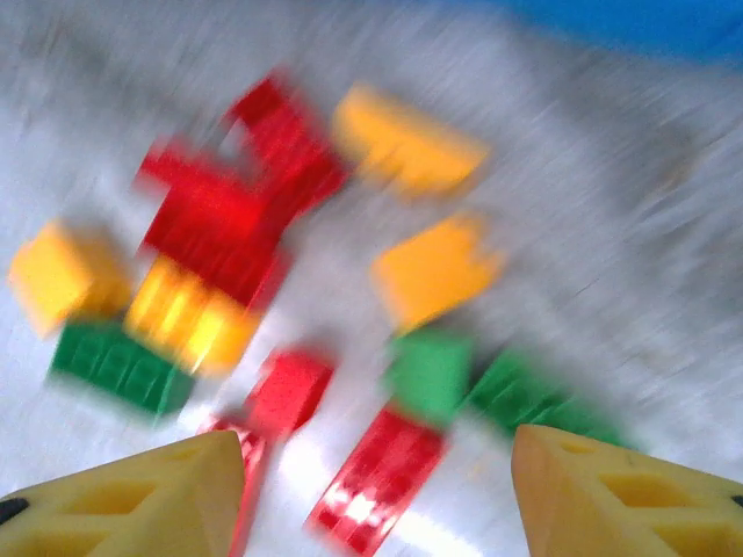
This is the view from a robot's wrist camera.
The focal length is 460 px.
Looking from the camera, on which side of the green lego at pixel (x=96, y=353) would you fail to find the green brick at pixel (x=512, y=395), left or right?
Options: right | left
left
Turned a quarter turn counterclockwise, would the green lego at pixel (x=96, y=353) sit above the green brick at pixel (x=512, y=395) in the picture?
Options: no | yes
no
